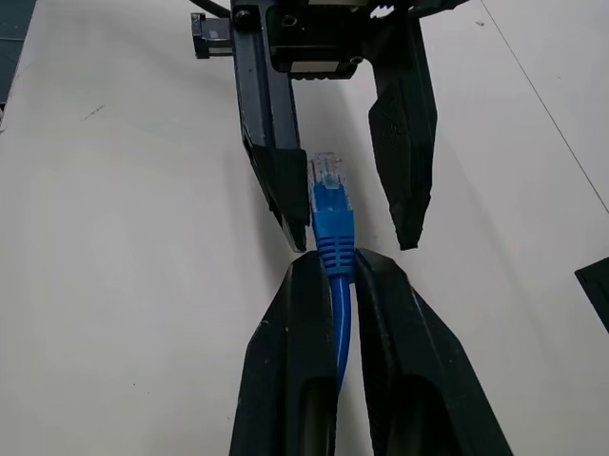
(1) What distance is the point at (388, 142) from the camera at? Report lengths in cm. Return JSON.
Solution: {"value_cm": 12.7}
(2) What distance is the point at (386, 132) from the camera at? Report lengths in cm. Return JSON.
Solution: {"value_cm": 12.9}
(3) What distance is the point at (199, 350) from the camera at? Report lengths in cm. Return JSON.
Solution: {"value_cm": 16.7}
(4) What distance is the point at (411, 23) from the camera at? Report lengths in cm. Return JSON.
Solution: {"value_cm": 12.2}
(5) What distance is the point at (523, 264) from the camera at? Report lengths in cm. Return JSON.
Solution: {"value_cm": 23.1}
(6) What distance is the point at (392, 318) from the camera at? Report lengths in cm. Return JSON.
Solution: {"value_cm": 6.9}
